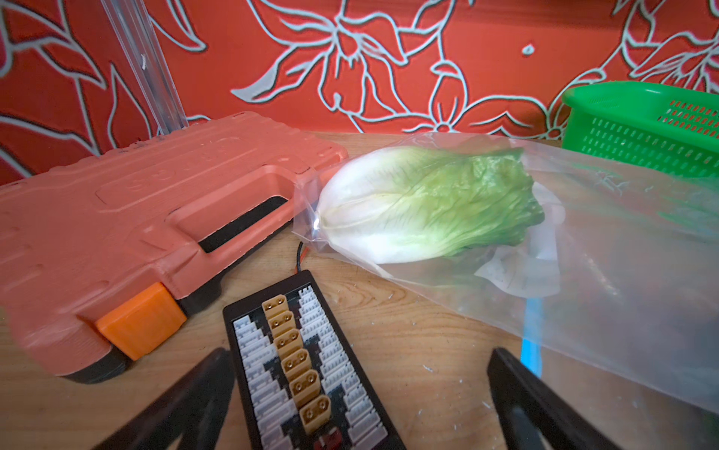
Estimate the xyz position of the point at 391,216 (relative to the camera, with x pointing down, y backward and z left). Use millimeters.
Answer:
(-1, -196, -22)

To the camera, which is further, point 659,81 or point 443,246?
point 659,81

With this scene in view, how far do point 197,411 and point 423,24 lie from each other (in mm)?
485

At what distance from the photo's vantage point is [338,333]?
0.170m

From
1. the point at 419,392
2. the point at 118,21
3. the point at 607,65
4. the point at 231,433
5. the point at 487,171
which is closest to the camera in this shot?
the point at 231,433

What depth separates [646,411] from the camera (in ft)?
0.522

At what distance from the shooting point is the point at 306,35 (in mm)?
387

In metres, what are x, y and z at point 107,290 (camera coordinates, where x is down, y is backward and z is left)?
(0.037, -0.139, 0.142)

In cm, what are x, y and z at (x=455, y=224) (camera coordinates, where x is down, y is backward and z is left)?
(0.5, -19.5, -7.1)

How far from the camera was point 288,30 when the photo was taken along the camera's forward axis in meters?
0.381

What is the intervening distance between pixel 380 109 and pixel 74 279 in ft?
1.422

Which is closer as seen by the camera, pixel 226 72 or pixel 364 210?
pixel 364 210

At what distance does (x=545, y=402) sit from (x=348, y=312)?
0.151m

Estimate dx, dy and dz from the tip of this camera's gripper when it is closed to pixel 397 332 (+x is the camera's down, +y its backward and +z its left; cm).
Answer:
(3.2, -9.8, -2.6)

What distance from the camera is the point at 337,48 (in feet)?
1.316

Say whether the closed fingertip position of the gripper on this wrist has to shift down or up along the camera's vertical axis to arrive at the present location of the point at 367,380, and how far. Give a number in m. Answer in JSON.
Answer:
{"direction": "down", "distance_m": 0.040}

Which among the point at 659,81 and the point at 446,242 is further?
the point at 659,81

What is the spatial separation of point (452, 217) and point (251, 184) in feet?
0.576

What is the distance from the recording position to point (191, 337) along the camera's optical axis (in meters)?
0.179

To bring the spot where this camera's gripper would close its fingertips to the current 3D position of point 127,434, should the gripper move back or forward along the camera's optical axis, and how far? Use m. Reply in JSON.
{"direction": "back", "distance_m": 0.036}

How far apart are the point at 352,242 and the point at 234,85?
1.223ft

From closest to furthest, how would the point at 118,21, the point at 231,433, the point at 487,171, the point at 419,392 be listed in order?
the point at 231,433 → the point at 419,392 → the point at 487,171 → the point at 118,21

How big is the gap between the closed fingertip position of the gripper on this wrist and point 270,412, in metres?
0.079

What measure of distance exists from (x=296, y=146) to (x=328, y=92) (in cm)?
19.9

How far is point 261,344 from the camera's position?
6.42 inches

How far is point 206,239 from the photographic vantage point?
0.211 meters

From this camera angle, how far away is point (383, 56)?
1.357ft
